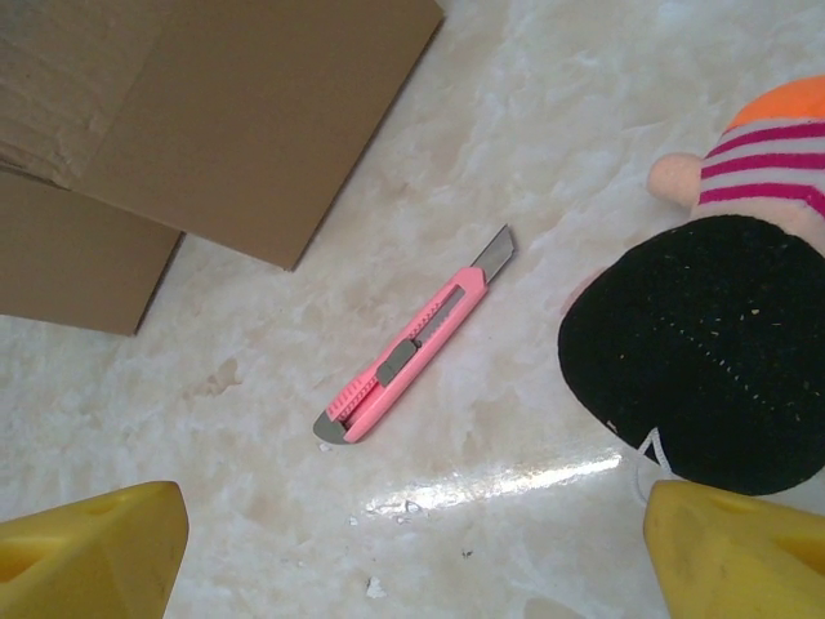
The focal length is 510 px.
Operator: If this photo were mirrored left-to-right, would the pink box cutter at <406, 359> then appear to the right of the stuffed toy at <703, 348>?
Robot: yes
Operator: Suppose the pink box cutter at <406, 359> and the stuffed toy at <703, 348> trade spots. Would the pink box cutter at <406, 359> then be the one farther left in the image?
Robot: no
